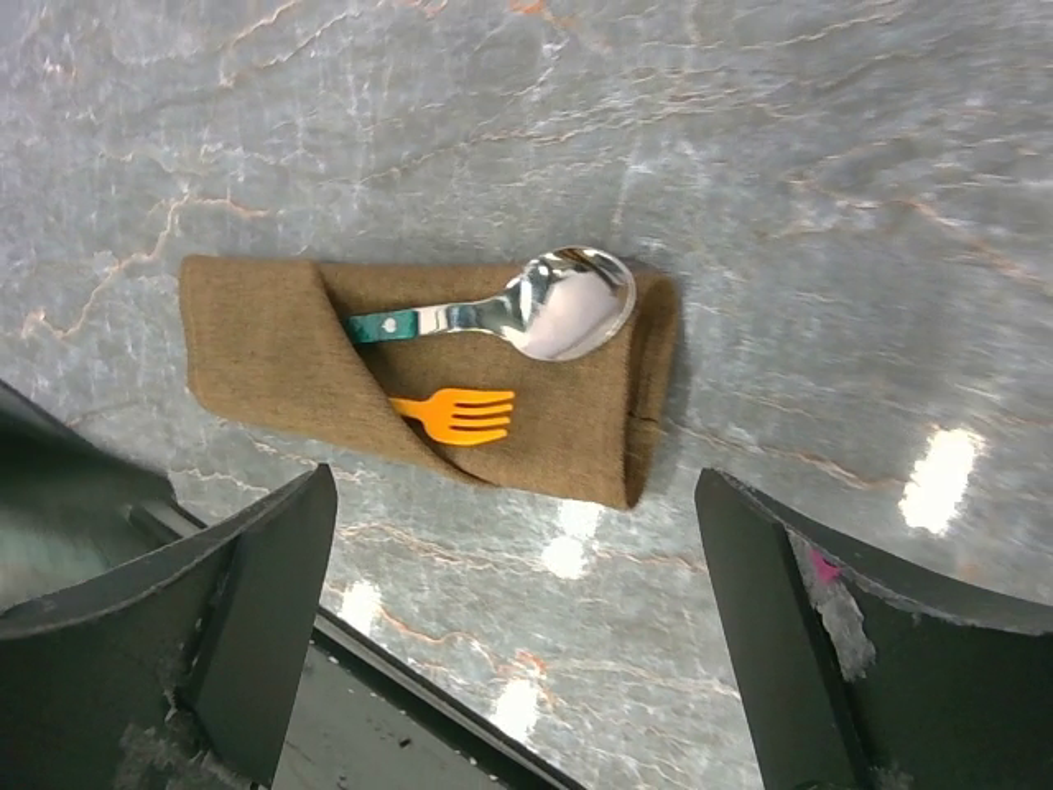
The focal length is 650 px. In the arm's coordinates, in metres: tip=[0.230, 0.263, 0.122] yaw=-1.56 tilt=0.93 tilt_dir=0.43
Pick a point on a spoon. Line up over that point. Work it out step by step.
Spoon: at (568, 303)
Spot straight below the gripper: (640, 445)
Error right in the image ≈ -0.021 m
Error up in the image ≈ 0.050 m
Image right, in the arm's axes = (cos(yaw), sin(yaw)) = (cos(-1.56), sin(-1.56)) = (0.011, -1.000)
Image up, in the arm's axes = (-sin(yaw), cos(yaw)) = (1.000, 0.011)
Move = error right × image right + error up × image up = -0.021 × (0.011, -1.000) + 0.050 × (1.000, 0.011) = (0.050, 0.022) m
Target = tip + move = (0.230, 0.263) + (0.050, 0.022) = (0.280, 0.285) m
Length of the move = √(0.050² + 0.022²) = 0.055 m
Lined up already (within 0.02 m)? 0.055 ≥ 0.02, so no
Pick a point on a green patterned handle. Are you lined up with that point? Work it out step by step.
Green patterned handle: at (397, 325)
Spot straight below the gripper: (640, 445)
Error right in the image ≈ -0.105 m
Error up in the image ≈ 0.046 m
Image right, in the arm's axes = (cos(yaw), sin(yaw)) = (cos(-1.56), sin(-1.56)) = (0.011, -1.000)
Image up, in the arm's axes = (-sin(yaw), cos(yaw)) = (1.000, 0.011)
Move = error right × image right + error up × image up = -0.105 × (0.011, -1.000) + 0.046 × (1.000, 0.011) = (0.045, 0.106) m
Target = tip + move = (0.230, 0.263) + (0.045, 0.106) = (0.275, 0.369) m
Length of the move = √(0.045² + 0.106²) = 0.115 m
Lined up (within 0.02 m)? 0.115 ≥ 0.02, so no
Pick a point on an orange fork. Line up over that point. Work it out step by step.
Orange fork: at (466, 418)
Spot straight below the gripper: (640, 445)
Error right in the image ≈ -0.071 m
Error up in the image ≈ 0.008 m
Image right, in the arm's axes = (cos(yaw), sin(yaw)) = (cos(-1.56), sin(-1.56)) = (0.011, -1.000)
Image up, in the arm's axes = (-sin(yaw), cos(yaw)) = (1.000, 0.011)
Move = error right × image right + error up × image up = -0.071 × (0.011, -1.000) + 0.008 × (1.000, 0.011) = (0.007, 0.071) m
Target = tip + move = (0.230, 0.263) + (0.007, 0.071) = (0.237, 0.334) m
Length of the move = √(0.007² + 0.071²) = 0.071 m
Lined up already (within 0.02 m)? 0.071 ≥ 0.02, so no
